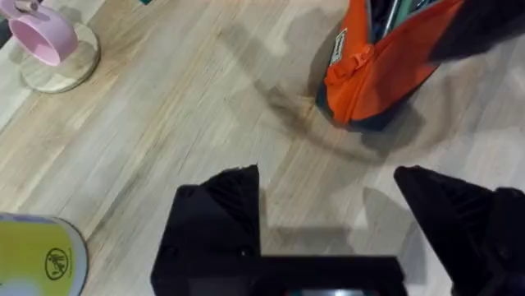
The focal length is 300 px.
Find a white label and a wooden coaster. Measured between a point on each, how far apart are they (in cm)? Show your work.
White label: pixel (340, 40), depth ≈ 29.5 cm
Wooden coaster: pixel (50, 79), depth ≈ 36.5 cm
Difference in the image plane ≈ 33.6 cm
Depth difference = 36.5 − 29.5 = 7.0 cm
Straight-line distance = √(difference in the image plane² + depth difference²) = √(33.6² + 7.0²) = 34.3 cm
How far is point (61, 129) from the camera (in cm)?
35.3
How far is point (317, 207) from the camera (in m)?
0.295
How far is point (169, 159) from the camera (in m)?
0.327
